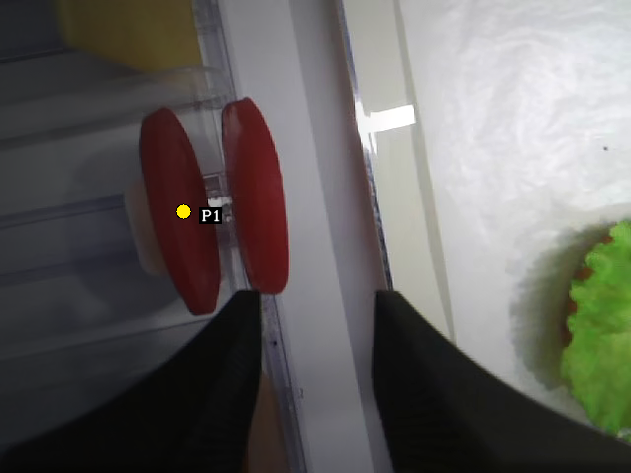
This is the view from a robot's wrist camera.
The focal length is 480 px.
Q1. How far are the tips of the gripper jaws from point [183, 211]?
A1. 0.085 m

